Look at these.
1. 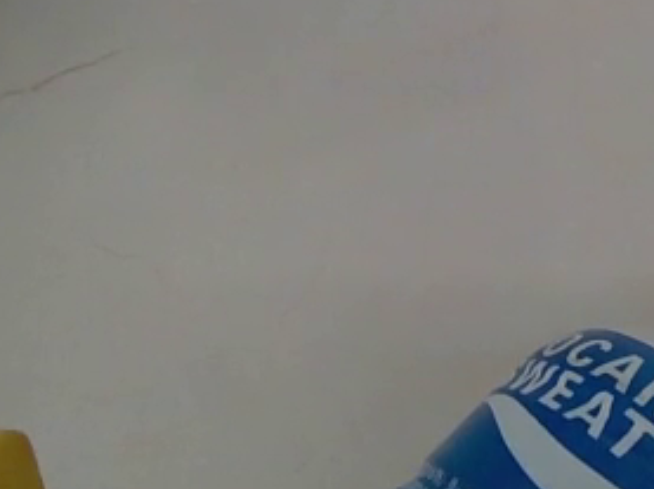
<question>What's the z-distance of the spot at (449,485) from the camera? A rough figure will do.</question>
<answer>around 0.11 metres</answer>
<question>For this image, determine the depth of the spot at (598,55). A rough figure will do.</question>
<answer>around 0.21 metres</answer>
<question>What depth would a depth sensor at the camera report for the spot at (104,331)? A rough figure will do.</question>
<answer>around 0.21 metres</answer>
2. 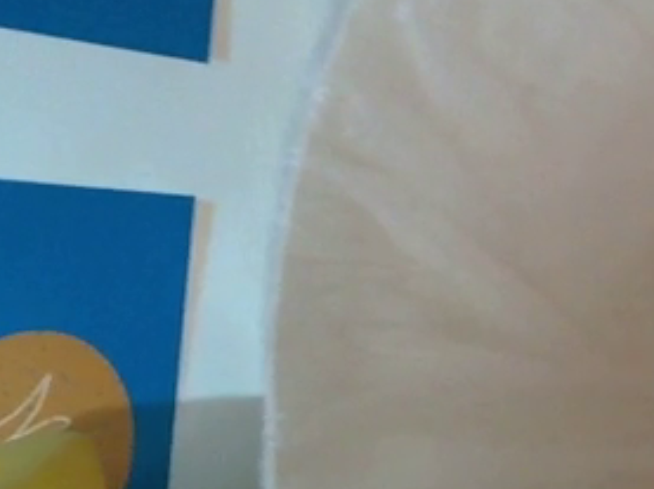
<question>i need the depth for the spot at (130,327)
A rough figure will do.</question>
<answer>around 0.75 metres</answer>
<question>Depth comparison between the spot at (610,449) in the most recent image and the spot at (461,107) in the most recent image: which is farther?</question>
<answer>the spot at (610,449) in the most recent image</answer>
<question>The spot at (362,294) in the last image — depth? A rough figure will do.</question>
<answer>around 0.27 metres</answer>
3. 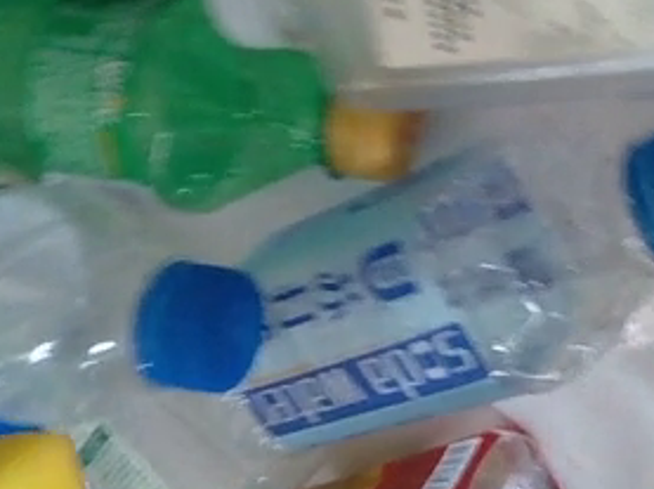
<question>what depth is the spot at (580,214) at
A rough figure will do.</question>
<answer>around 0.20 metres</answer>
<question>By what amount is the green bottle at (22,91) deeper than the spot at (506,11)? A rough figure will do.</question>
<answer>around 0.08 metres</answer>
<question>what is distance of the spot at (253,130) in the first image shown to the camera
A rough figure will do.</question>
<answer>around 0.23 metres</answer>
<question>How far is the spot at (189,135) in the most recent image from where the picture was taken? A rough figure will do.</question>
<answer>around 0.24 metres</answer>
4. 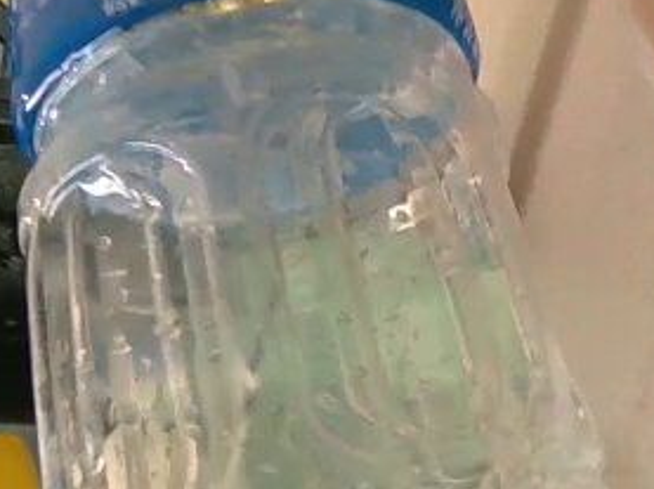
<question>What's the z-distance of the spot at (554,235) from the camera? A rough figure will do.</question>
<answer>around 0.73 metres</answer>
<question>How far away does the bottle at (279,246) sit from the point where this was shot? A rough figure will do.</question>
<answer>around 0.09 metres</answer>
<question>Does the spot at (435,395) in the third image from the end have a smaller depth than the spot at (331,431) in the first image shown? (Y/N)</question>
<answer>N</answer>
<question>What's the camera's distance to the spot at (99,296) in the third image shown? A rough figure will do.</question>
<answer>around 0.24 metres</answer>
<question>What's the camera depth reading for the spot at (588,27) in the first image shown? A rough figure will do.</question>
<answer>around 0.22 metres</answer>
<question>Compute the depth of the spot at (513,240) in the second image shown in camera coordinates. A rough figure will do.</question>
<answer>around 0.29 metres</answer>
